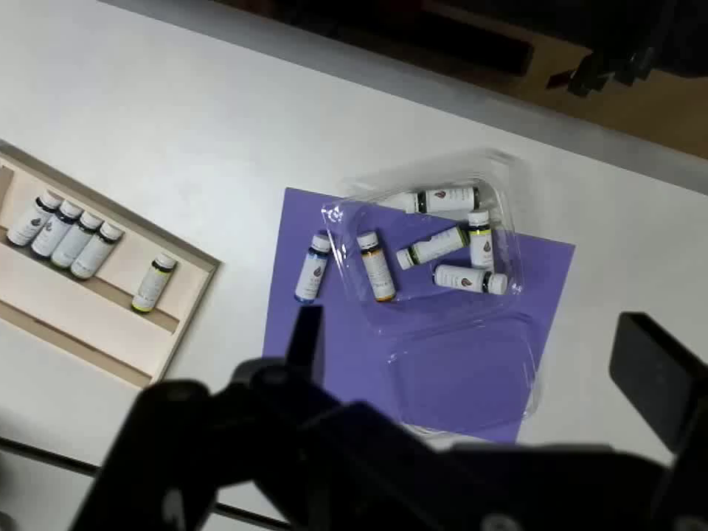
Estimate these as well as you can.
1. Camera-to-point (x=672, y=205) range?
57.4 cm
2. From where this photo was taken, how far away is point (x=257, y=268)?
63.3 cm
3. What is the depth value of point (x=588, y=328)?
62.0 cm
